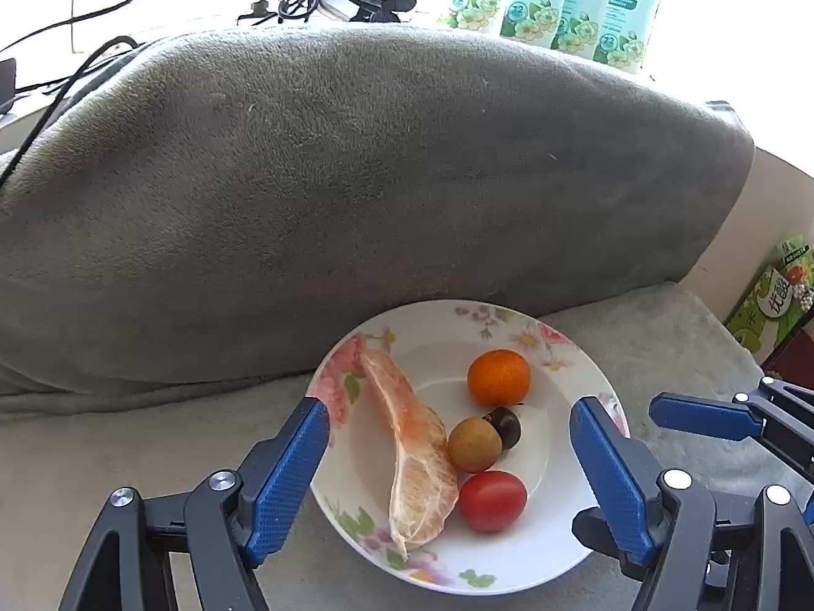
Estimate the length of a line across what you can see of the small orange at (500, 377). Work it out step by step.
Physical size ~ 3.7 cm
Opposite edges: (467, 381), (531, 375)
Apparent size = sqrt((531 - 467)**2 + (381 - 375)**2) = 64 px
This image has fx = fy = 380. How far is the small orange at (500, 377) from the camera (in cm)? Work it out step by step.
Depth = focal length * physical size / apparent size = 380 * 3.7 / 64 = 22.0 cm
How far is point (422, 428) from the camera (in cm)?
18.2
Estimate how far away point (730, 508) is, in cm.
6.1
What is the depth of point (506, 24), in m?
0.313
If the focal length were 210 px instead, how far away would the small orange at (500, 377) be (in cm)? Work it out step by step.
Depth = focal length * physical size / apparent size = 210 * 3.7 / 64 = 12.1 cm
